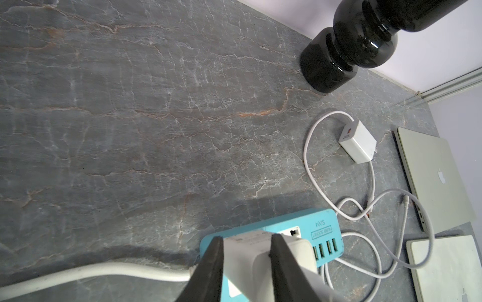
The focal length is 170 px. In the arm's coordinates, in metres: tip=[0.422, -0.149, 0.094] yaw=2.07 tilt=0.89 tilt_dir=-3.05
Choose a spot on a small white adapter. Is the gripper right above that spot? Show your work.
Small white adapter: at (357, 141)
Going straight down, the gripper lands at: (243, 244)
Gap right in the image ~ 0.232 m
Gap up in the image ~ 0.114 m
Image right, in the arm's axes = (cos(yaw), sin(yaw)) = (cos(2.07), sin(2.07)) = (-0.479, 0.878)
Image up, in the arm's axes = (-sin(yaw), cos(yaw)) = (-0.878, -0.479)
Move = gap right * image right + gap up * image up = 0.232 * (-0.479, 0.878) + 0.114 * (-0.878, -0.479) = (-0.211, 0.149) m
Target = tip + move = (0.422, -0.149) + (-0.211, 0.149) = (0.211, 0.000) m
Distance to move = sqrt((-0.211)**2 + 0.149**2) = 0.258 m
Lined up (within 0.02 m)? 0.258 >= 0.02, so no
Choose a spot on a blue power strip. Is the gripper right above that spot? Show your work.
Blue power strip: at (312, 224)
Going straight down, the gripper lands at: (243, 244)
Gap right in the image ~ 0.112 m
Gap up in the image ~ 0.001 m
Image right, in the arm's axes = (cos(yaw), sin(yaw)) = (cos(2.07), sin(2.07)) = (-0.479, 0.878)
Image up, in the arm's axes = (-sin(yaw), cos(yaw)) = (-0.878, -0.479)
Move = gap right * image right + gap up * image up = 0.112 * (-0.479, 0.878) + 0.001 * (-0.878, -0.479) = (-0.055, 0.098) m
Target = tip + move = (0.422, -0.149) + (-0.055, 0.098) = (0.367, -0.051) m
Distance to move = sqrt((-0.055)**2 + 0.098**2) = 0.112 m
Lined up (within 0.02 m)? 0.112 >= 0.02, so no
